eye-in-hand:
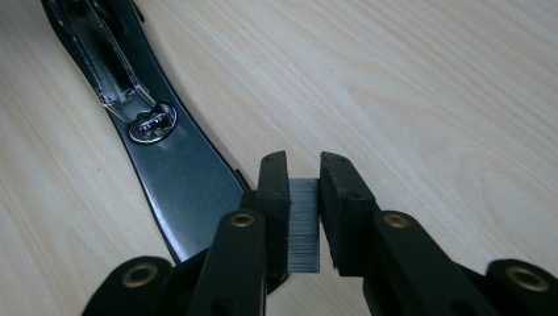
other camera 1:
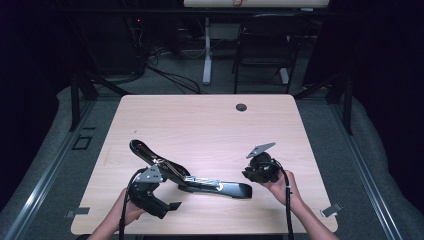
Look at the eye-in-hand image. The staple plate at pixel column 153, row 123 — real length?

Maybe 0.029 meters.

